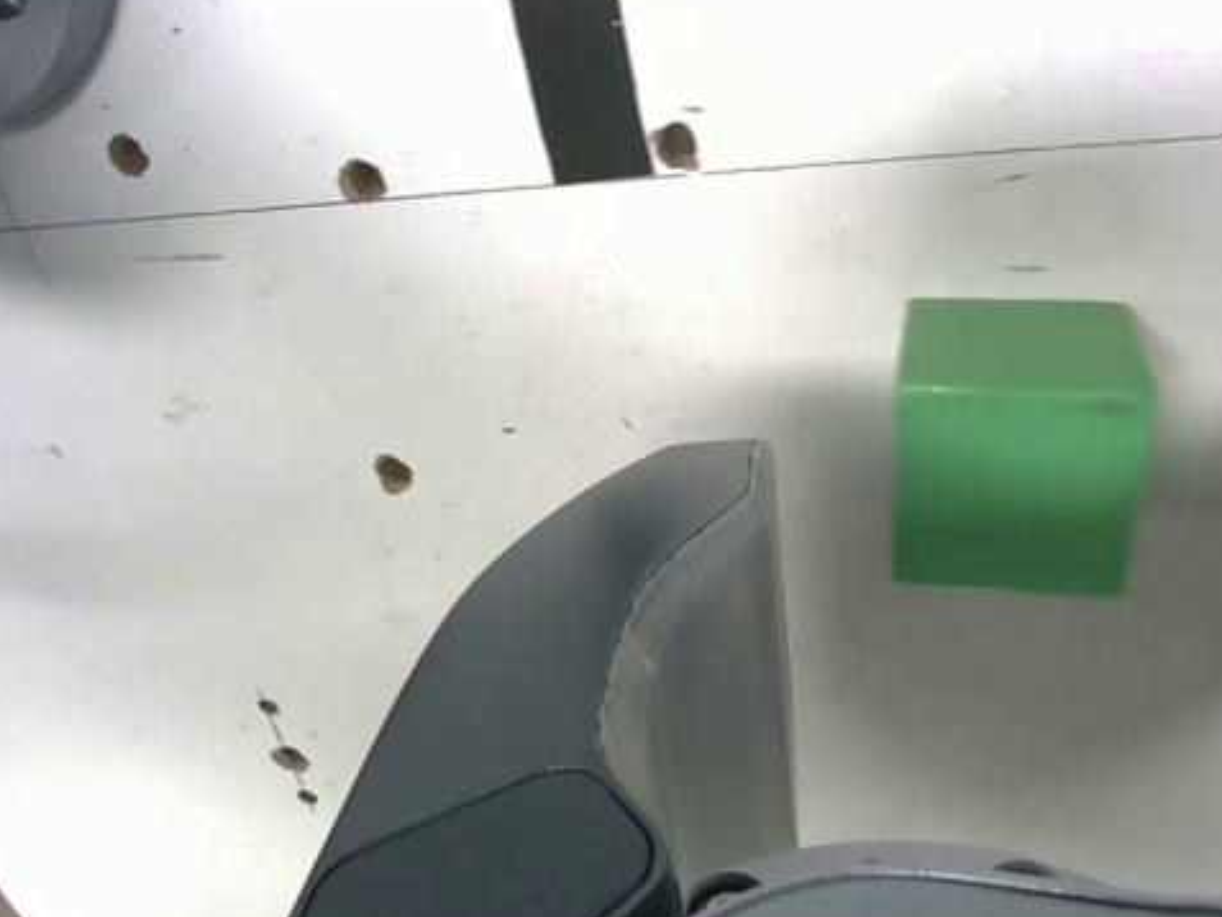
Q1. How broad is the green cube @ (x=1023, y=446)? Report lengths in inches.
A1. 1.5 inches

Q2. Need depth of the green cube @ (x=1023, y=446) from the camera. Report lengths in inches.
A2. 6.2 inches

